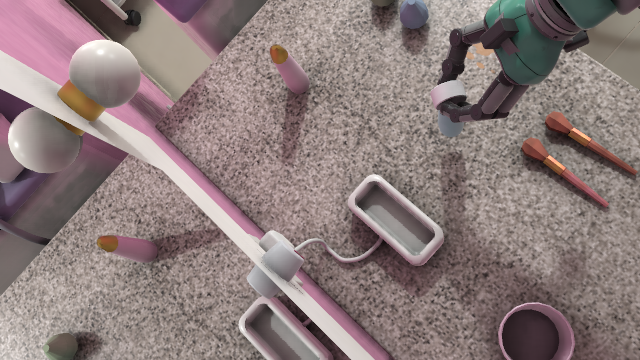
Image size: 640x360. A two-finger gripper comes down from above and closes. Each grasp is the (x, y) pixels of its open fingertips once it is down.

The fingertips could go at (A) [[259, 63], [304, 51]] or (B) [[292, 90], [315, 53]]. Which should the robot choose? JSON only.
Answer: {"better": "A", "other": "misses"}

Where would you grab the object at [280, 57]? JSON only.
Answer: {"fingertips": [[265, 77], [302, 44]]}

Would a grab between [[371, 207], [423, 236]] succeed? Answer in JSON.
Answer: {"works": false, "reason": "too_narrow"}

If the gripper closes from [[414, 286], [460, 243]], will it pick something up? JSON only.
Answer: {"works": false, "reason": "slips"}

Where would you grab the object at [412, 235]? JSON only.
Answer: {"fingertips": [[374, 242], [419, 201]]}

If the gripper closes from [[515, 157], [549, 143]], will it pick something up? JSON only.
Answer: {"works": true}

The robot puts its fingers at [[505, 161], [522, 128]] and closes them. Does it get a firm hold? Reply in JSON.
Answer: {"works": false, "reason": "slips"}

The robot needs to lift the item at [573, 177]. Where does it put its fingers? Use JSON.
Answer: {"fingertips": [[555, 184], [575, 164]]}

